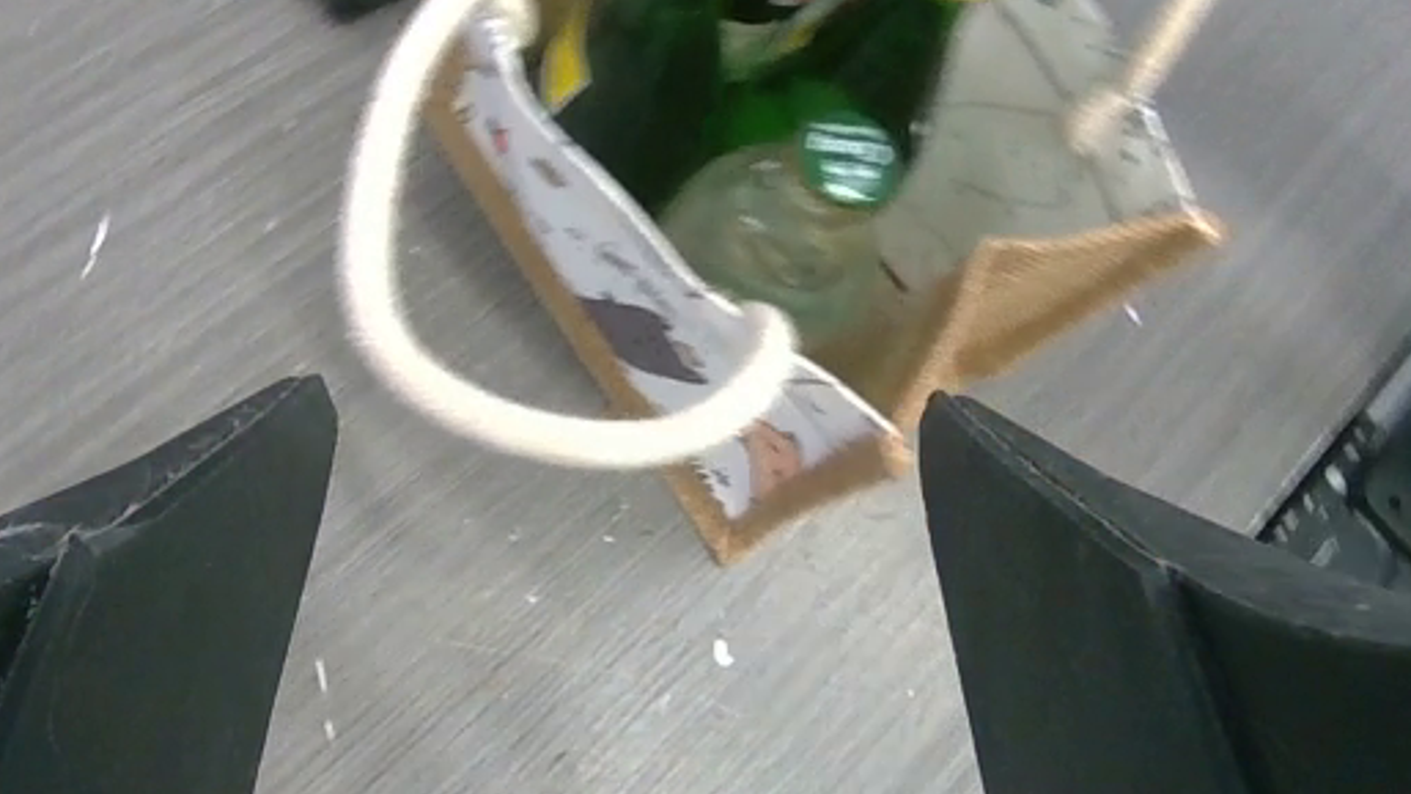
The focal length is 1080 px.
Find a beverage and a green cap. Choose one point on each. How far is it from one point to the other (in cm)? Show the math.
Beverage: pixel (770, 223), depth ≈ 28.9 cm
Green cap: pixel (849, 166), depth ≈ 26.4 cm
Difference in the image plane ≈ 2.1 cm
Depth difference = 28.9 − 26.4 = 2.5 cm
Straight-line distance = √(difference in the image plane² + depth difference²) = √(2.1² + 2.5²) = 3.3 cm
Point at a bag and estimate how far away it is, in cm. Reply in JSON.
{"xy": [1044, 201], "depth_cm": 35.2}
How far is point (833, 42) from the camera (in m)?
0.324
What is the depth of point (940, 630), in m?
0.403
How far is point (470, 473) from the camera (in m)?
0.389
